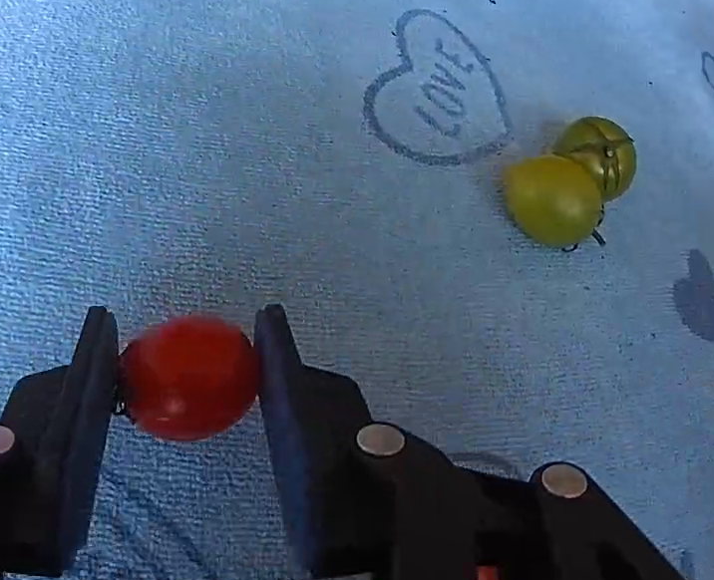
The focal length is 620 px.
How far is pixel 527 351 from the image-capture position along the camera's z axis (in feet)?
0.566

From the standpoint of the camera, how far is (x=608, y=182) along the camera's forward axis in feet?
0.620

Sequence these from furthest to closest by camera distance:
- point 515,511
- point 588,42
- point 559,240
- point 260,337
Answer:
point 588,42, point 559,240, point 260,337, point 515,511

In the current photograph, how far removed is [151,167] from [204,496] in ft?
0.294

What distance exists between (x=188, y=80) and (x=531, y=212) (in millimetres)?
114

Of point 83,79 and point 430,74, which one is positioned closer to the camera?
point 83,79

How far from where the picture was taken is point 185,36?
0.188 meters

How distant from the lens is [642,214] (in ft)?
0.709

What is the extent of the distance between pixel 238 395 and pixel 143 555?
4.4 cm

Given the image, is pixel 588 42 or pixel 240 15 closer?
pixel 240 15

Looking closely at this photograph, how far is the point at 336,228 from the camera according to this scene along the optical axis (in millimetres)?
171

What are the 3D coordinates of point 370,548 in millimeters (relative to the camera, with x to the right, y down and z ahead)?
(3, 33, 74)

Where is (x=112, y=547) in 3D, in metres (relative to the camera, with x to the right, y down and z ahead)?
(-0.047, 0.057, 0.116)

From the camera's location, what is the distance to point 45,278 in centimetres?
13.5

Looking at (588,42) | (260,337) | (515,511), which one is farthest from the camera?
(588,42)

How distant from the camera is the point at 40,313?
13.1 centimetres

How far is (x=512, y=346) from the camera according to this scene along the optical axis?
172 mm

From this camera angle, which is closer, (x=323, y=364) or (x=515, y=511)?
(x=515, y=511)

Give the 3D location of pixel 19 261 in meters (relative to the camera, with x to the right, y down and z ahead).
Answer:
(-0.082, -0.005, 0.134)

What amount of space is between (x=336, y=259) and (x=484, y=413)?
5.8 cm

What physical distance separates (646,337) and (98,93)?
0.192m

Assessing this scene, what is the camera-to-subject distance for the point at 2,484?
6.9 cm

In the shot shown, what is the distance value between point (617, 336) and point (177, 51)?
0.561ft
